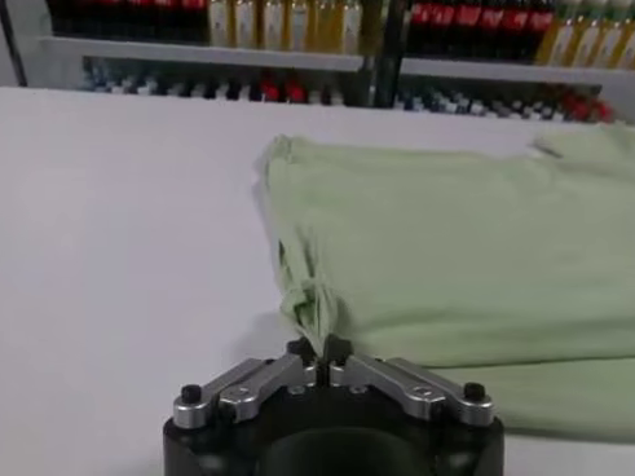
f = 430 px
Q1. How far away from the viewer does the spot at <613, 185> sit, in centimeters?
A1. About 45.3 cm.

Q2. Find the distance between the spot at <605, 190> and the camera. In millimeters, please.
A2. About 441 mm.

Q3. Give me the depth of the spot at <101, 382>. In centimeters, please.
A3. About 21.6 cm.

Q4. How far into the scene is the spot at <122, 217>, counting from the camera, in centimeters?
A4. About 33.4 cm.

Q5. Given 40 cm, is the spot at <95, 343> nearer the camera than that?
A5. Yes.

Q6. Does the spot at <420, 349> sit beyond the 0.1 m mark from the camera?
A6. Yes.

